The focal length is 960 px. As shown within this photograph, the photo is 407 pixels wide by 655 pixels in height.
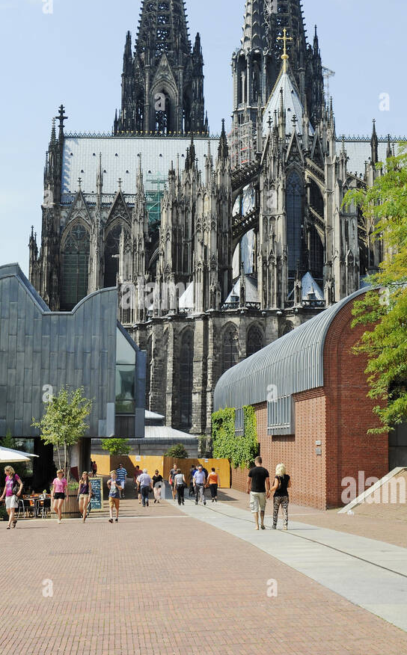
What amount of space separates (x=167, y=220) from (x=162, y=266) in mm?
3735

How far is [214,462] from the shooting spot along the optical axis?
48978mm

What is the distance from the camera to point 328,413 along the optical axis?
2804 centimetres

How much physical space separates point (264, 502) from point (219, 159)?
5750 centimetres

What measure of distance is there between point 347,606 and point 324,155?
7089 centimetres

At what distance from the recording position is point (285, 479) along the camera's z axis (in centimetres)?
1922

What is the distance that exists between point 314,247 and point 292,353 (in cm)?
4486

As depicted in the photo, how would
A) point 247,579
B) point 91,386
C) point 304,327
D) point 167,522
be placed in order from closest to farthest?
point 247,579 → point 167,522 → point 304,327 → point 91,386

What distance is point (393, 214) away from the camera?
2663cm

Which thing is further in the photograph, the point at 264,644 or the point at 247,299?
the point at 247,299

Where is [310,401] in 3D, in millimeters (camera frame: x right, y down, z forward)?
(3379, 2324, 30294)

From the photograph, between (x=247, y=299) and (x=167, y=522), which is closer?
(x=167, y=522)

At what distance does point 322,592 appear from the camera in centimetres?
1107

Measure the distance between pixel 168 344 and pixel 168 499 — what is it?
3371 centimetres

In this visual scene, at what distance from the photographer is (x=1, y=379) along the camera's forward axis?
44146 millimetres

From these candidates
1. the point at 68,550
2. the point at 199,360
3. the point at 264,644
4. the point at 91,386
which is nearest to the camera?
the point at 264,644

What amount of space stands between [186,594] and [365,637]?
3207 millimetres

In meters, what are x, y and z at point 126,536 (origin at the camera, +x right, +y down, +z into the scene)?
(-1.61, 4.35, 19.82)

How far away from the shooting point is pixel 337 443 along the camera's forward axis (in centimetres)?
2793

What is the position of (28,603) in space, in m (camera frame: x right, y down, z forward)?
(-1.97, 3.11, 10.68)

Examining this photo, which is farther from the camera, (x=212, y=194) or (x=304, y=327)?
(x=212, y=194)

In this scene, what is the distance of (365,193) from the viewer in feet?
94.1

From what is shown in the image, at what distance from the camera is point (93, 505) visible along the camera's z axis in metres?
31.4
